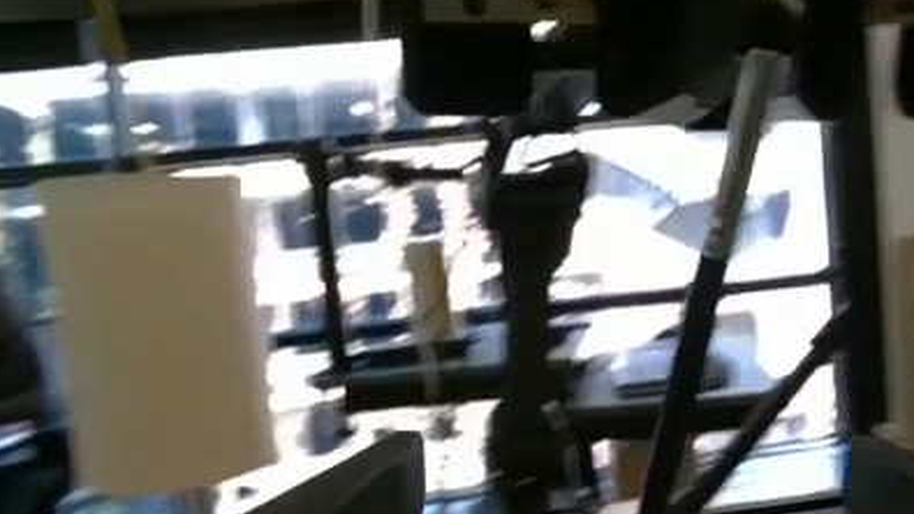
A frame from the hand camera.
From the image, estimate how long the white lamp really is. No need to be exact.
248mm
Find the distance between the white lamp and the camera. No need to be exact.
577mm
